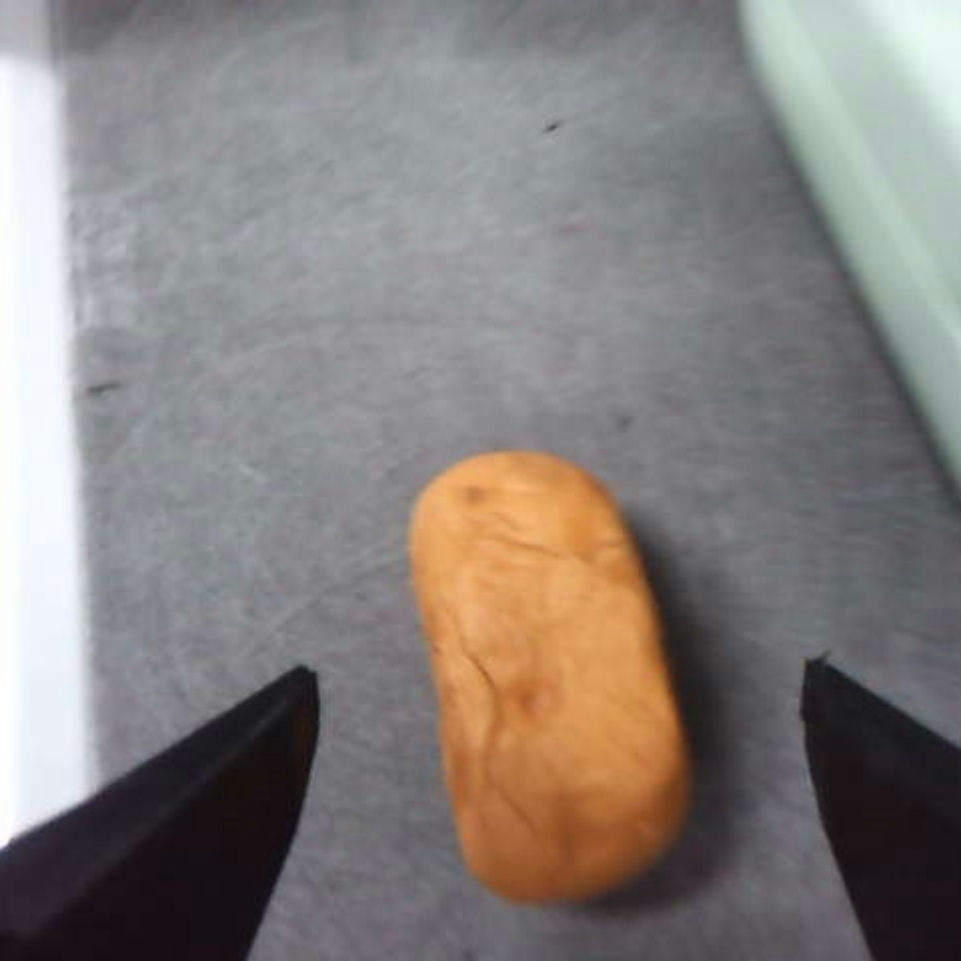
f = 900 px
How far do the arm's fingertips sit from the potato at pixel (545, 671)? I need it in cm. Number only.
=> 4.9
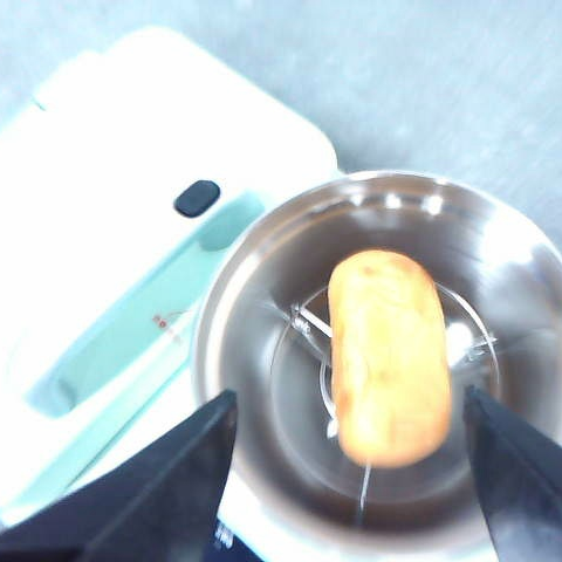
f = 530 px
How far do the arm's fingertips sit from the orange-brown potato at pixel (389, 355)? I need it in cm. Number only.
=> 8.3
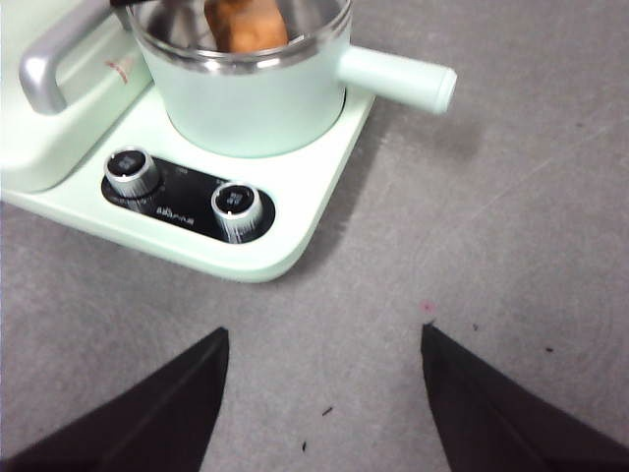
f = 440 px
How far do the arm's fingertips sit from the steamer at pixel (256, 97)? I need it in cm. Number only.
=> 21.8
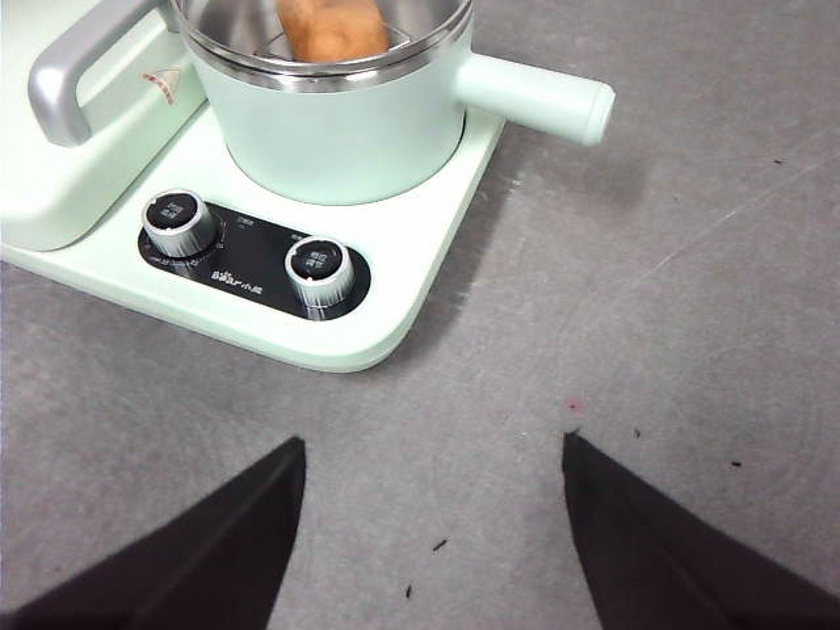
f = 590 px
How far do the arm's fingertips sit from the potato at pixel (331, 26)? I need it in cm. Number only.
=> 26.0
